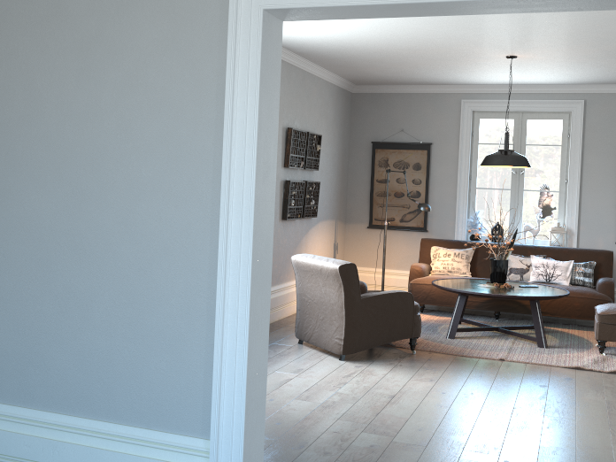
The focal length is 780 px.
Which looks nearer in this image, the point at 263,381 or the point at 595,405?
the point at 263,381

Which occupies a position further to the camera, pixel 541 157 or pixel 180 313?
pixel 541 157

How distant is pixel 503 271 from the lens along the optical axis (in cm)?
774

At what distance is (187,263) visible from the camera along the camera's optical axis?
3175 mm

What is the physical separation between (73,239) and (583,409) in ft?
11.9

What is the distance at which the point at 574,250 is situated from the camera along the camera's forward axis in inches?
355

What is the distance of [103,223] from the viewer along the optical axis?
3293mm

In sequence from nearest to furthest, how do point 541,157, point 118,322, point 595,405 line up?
point 118,322 → point 595,405 → point 541,157

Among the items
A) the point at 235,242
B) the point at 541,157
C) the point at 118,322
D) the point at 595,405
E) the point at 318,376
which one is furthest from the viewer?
the point at 541,157

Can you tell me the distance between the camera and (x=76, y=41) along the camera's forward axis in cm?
330

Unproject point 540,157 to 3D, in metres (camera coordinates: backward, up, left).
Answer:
(-9.69, 0.90, -2.83)

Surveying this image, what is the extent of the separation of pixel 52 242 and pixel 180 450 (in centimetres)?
104

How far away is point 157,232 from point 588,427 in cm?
309

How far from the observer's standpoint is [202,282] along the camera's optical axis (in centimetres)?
316

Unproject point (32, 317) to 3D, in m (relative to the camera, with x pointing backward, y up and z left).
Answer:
(-3.43, -0.38, 1.21)

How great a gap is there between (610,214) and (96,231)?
24.8ft

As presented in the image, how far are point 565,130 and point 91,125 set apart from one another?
24.6 feet

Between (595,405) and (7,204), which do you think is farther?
(595,405)

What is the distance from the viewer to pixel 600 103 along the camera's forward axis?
9.40 metres

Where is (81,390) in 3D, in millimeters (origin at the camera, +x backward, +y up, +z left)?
(-3358, -685, 970)

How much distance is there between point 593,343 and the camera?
7620mm

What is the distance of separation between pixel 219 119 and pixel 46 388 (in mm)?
1415

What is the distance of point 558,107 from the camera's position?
9.53 m
